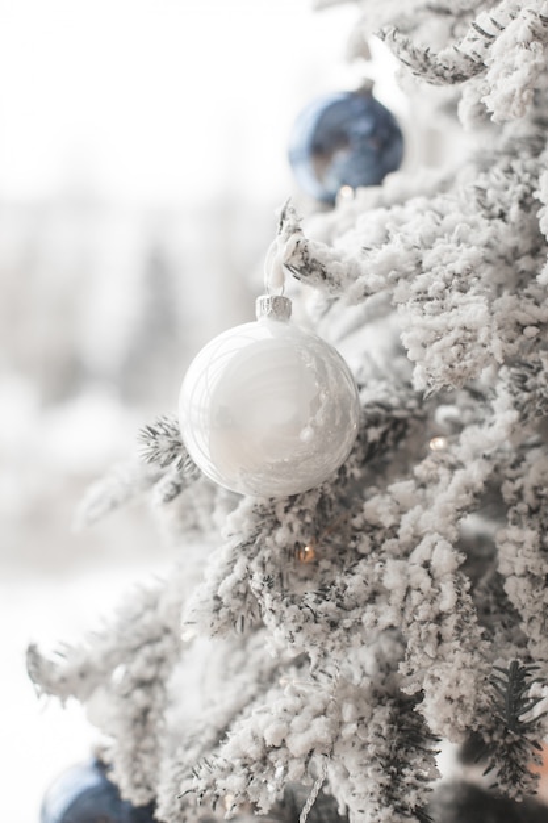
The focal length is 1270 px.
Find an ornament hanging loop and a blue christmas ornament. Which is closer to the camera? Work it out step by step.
Ornament hanging loop: pixel (274, 287), depth ≈ 54.0 cm
Blue christmas ornament: pixel (343, 143), depth ≈ 70.9 cm
Compare the depths: 54.0 < 70.9
Answer: ornament hanging loop
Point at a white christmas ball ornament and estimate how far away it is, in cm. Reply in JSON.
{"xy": [268, 406], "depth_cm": 50.9}
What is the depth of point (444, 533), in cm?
54.7
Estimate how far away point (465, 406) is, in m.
0.61
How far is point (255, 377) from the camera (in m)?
0.51
